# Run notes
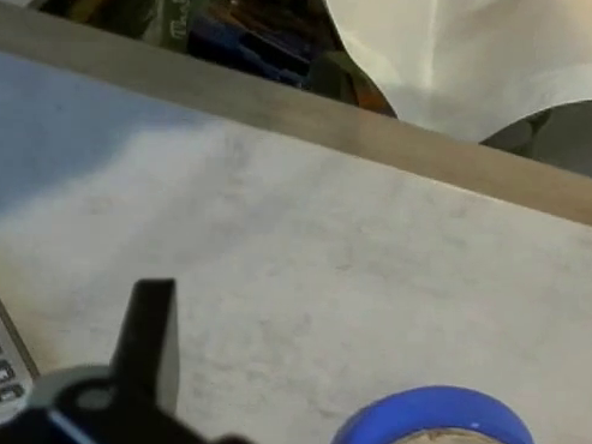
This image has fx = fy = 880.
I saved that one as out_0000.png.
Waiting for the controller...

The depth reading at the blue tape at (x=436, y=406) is 404 mm.
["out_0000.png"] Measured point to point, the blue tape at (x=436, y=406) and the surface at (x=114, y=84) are 203 mm apart.
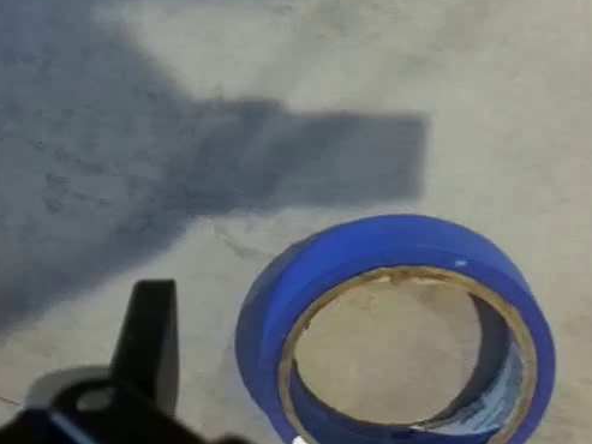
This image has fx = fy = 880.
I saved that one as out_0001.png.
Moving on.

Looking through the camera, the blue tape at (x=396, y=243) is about 263 mm away.
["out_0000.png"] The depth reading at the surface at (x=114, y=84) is 371 mm.
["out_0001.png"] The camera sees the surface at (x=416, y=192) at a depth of 277 mm.
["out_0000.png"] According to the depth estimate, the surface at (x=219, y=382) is 421 mm from the camera.
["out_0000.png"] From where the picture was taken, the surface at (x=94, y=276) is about 405 mm away.
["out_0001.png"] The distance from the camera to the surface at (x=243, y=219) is 282 mm.
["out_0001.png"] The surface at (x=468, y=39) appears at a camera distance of 259 mm.
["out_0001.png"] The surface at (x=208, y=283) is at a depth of 292 mm.
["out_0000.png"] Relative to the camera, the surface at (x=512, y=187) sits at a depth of 395 mm.
